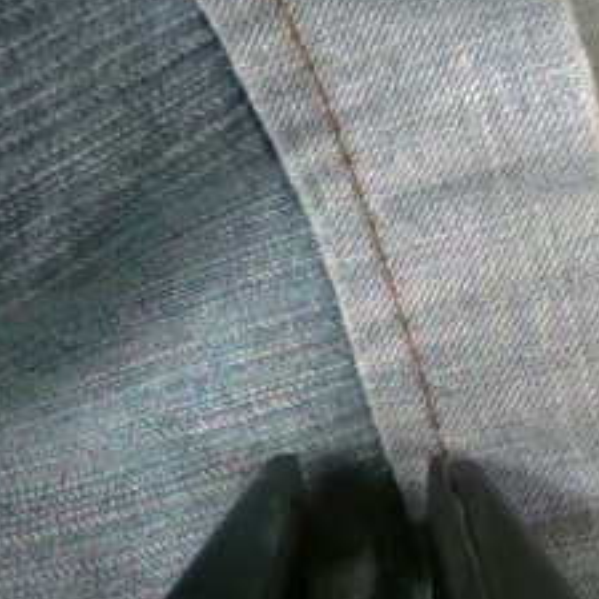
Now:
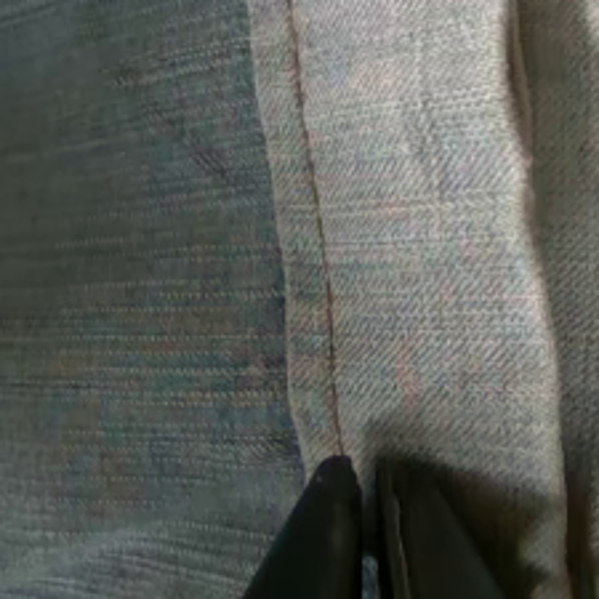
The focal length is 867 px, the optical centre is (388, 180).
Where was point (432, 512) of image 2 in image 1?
on the gripper
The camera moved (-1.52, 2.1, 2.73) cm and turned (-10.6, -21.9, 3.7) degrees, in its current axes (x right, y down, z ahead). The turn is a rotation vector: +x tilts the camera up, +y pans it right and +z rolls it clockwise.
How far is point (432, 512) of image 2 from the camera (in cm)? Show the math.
Match in image 1: it moves with the camera, so can't triangulate
Estimated depth ≈ 7.6 cm
